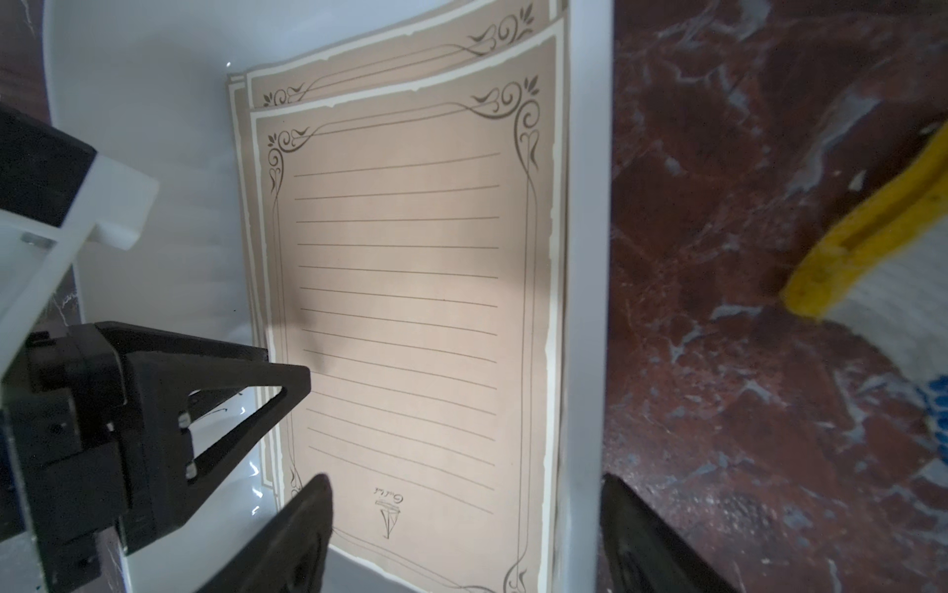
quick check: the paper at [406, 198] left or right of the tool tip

Left

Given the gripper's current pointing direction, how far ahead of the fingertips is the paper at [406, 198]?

10.0 centimetres

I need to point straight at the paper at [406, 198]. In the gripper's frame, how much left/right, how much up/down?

Left: 2.9 centimetres and up: 5.6 centimetres

